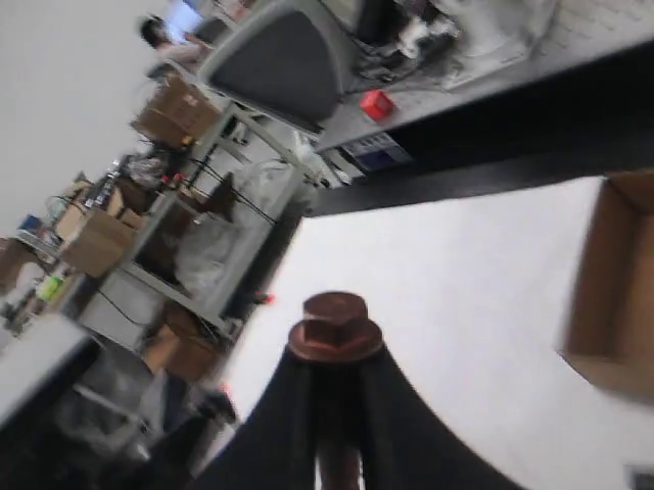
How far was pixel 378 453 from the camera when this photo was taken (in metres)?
0.07

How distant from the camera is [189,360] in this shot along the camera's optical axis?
2422mm

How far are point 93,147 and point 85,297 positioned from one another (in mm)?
1941

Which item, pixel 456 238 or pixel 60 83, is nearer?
pixel 456 238

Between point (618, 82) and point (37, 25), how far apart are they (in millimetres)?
4297

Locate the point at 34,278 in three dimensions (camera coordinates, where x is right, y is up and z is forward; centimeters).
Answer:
(-184.7, -33.7, 315.8)

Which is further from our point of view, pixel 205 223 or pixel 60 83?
pixel 60 83

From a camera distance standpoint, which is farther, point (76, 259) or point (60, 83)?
point (60, 83)

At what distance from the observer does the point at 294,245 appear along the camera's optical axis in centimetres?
88.1

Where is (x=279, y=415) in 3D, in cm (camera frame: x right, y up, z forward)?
(-0.9, -3.2, 8.4)

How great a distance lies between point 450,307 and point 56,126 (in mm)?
4078

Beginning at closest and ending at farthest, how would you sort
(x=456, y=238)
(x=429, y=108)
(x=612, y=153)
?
1. (x=612, y=153)
2. (x=456, y=238)
3. (x=429, y=108)

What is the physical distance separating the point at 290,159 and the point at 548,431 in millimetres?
2391

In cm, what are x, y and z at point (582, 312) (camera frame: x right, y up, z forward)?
(18.2, -6.4, 36.6)

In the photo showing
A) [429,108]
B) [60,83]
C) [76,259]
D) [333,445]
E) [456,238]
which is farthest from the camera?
[60,83]

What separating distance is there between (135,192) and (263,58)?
1381 mm

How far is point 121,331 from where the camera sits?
2612mm

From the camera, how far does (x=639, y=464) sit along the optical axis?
0.33 meters

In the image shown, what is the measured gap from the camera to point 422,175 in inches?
27.78

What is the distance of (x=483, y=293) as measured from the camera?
50.0 cm

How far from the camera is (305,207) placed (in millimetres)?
2736

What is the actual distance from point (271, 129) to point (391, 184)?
3133mm

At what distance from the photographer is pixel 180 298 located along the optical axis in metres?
2.38
